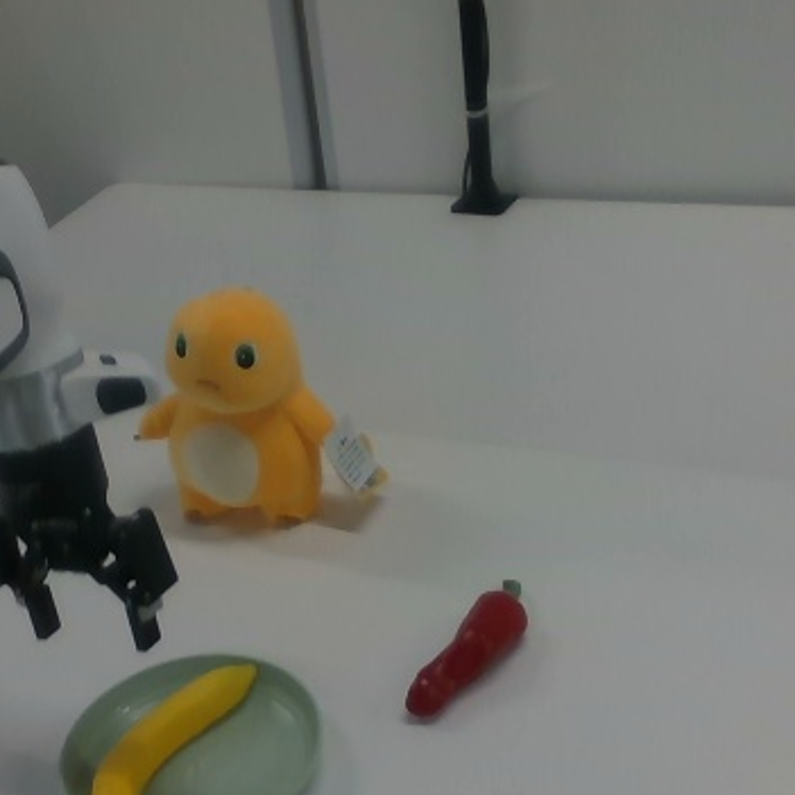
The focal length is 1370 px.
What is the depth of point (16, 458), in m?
0.897
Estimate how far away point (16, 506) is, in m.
0.905
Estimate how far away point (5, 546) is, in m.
0.984
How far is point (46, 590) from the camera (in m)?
1.000
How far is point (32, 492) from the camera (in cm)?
89.7
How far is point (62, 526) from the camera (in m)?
0.932
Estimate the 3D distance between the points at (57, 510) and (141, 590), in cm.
7.7
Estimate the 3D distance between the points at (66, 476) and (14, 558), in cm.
13.0
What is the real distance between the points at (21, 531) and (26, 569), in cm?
2.8
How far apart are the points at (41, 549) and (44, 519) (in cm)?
4.2
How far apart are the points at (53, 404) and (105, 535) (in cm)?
10.1
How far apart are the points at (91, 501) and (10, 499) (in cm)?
5.3
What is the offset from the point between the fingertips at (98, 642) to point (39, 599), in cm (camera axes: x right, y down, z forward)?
-4.4, -3.0, 0.9
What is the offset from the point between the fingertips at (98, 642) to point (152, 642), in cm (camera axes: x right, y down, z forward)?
4.3, -0.4, -3.8
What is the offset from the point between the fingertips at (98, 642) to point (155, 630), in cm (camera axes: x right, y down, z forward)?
4.4, -1.2, -3.7
